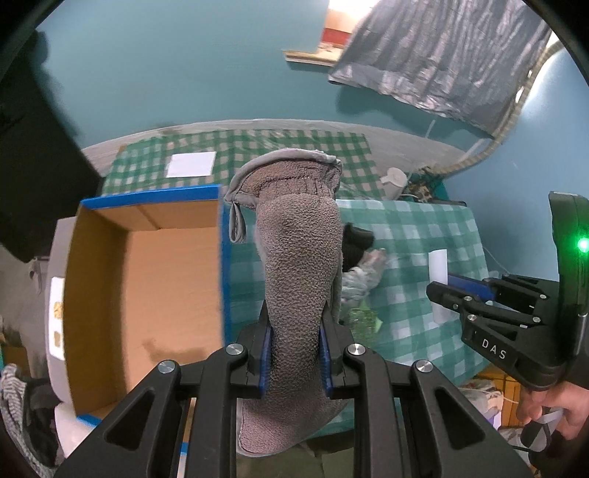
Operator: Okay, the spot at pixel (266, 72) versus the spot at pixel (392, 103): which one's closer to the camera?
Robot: the spot at pixel (266, 72)
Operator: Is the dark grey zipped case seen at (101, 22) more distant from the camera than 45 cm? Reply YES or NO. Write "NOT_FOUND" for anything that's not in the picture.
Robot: NOT_FOUND
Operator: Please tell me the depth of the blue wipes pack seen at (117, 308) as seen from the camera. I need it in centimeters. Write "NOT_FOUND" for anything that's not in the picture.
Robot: NOT_FOUND
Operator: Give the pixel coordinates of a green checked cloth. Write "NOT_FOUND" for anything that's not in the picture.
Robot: (412, 257)
